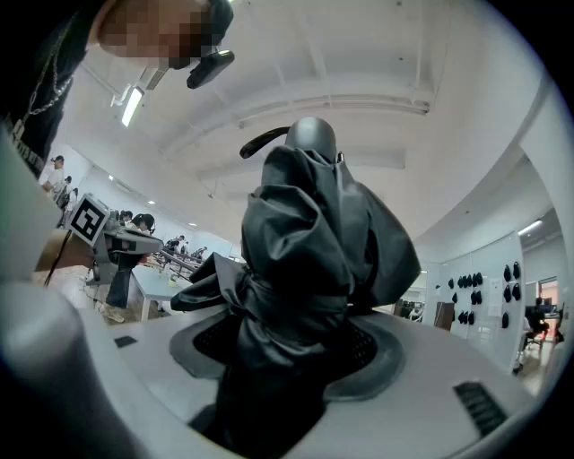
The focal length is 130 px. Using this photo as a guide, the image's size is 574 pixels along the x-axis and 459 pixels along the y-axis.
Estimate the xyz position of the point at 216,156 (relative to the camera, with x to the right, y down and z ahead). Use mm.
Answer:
(-1632, -1768, 2702)

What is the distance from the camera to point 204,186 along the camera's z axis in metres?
3.914

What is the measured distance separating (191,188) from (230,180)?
1.718m

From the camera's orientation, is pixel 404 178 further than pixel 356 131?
Yes

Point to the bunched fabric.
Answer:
[304,242]

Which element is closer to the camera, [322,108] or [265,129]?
[322,108]

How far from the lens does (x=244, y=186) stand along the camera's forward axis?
12.525 feet

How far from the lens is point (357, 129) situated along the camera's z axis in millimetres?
1625

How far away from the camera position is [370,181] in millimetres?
2523

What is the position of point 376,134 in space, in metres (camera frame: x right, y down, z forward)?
(1.364, -1.506, 1.578)

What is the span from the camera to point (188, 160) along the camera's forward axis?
283.9 cm

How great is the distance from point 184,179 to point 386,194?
5.807m

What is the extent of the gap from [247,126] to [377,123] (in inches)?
78.52

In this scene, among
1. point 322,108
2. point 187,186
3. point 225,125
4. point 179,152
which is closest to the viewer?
point 322,108

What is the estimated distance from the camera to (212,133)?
6.417ft

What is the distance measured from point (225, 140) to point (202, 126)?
0.502 m

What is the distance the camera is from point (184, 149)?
2.367 meters

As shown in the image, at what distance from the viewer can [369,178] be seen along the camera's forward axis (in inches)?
97.31
